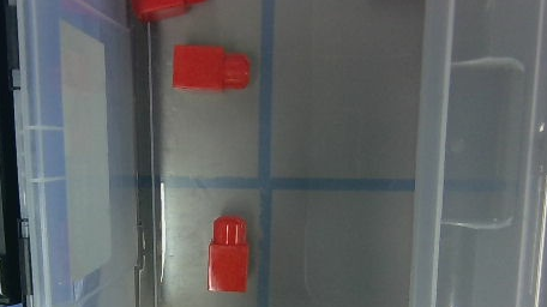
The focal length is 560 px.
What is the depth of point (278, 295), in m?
0.470
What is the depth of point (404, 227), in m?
0.457
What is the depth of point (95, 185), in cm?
36.2
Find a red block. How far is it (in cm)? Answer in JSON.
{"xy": [228, 251], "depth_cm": 42.8}
